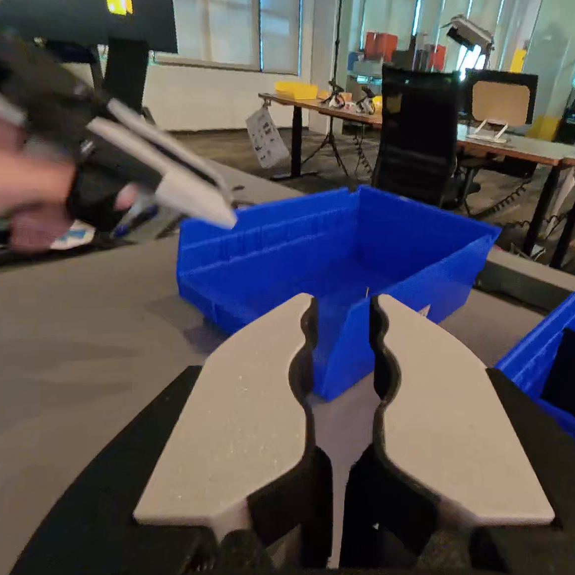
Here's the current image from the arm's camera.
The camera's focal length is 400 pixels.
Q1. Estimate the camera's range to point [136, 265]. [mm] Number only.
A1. 554

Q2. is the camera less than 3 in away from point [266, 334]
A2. no

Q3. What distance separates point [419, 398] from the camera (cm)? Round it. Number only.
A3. 8

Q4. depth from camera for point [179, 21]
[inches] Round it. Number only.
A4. 206

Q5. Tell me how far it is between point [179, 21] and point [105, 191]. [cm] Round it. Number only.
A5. 591

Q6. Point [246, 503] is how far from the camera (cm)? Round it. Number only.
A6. 6

